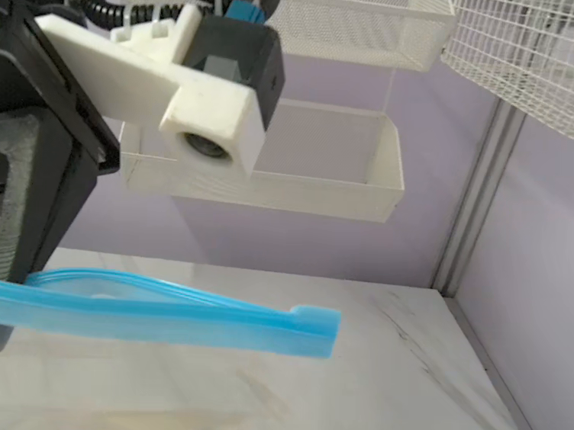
- more distant of the surface at (x=216, y=144) / the surface at (x=565, y=375): The surface at (x=565, y=375)
- more distant of the surface at (x=93, y=171) / the surface at (x=467, y=383): The surface at (x=467, y=383)
- more distant of the surface at (x=338, y=31) / the surface at (x=466, y=303): The surface at (x=466, y=303)
